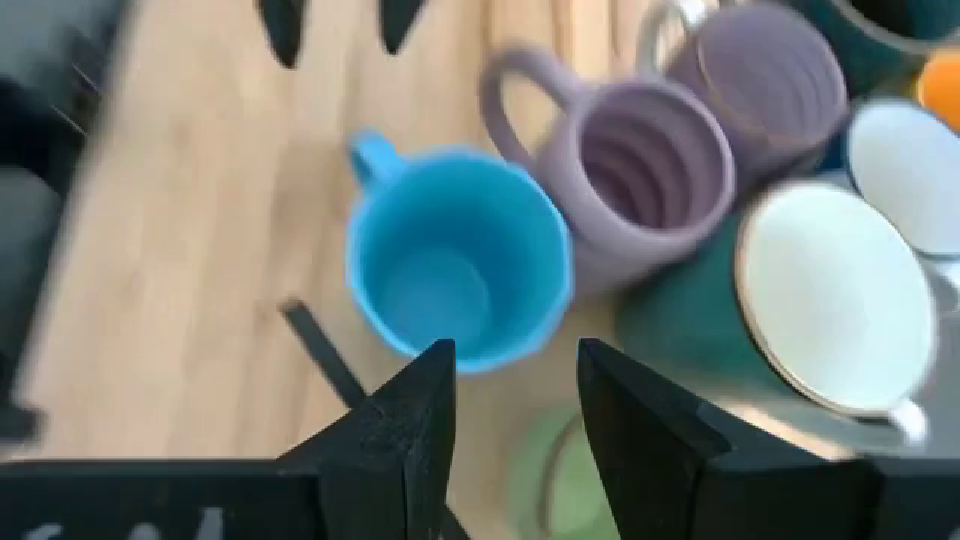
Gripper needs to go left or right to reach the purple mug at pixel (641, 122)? Confirmed: right.
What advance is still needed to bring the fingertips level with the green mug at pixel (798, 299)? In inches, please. That'd be 2.9 in.
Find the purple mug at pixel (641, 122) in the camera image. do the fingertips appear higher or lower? The fingertips are lower in the camera image.
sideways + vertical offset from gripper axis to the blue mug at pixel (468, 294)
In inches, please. It's 0.6 in left and 2.1 in down.
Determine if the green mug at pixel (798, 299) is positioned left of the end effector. Nope
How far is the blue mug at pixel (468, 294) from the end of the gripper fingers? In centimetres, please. Close to 17.0 cm.
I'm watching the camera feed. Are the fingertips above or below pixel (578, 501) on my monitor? In the photo, the fingertips are above pixel (578, 501).
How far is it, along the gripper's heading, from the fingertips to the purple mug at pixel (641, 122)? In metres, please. Something like 0.161 m.
